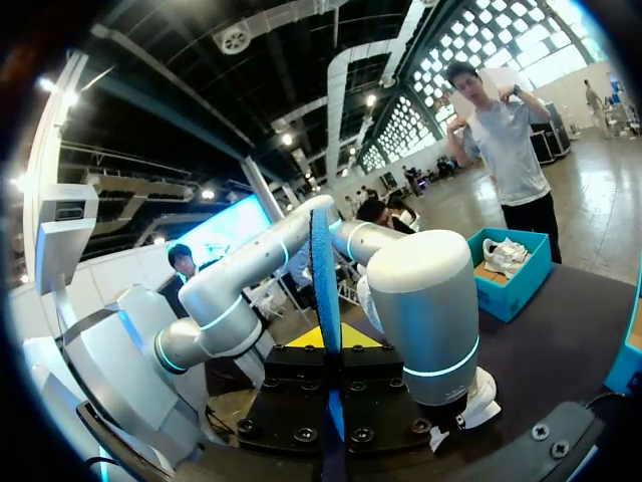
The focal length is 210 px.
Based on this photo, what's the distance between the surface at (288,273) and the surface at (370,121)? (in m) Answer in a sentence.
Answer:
The segment joining the surface at (288,273) and the surface at (370,121) has a length of 6.795 meters.
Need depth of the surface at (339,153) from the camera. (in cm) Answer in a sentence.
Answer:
The distance between the lens and the surface at (339,153) is 728.4 centimeters.
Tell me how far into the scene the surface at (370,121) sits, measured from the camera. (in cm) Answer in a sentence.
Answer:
Along the camera's viewing axis, the surface at (370,121) is 713.4 centimeters out.
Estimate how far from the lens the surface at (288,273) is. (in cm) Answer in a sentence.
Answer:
The surface at (288,273) lies at roughly 362.7 centimeters from the camera.
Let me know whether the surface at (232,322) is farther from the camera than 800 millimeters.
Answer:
no
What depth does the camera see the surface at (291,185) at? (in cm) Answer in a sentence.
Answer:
The surface at (291,185) is at a depth of 732.7 centimeters.
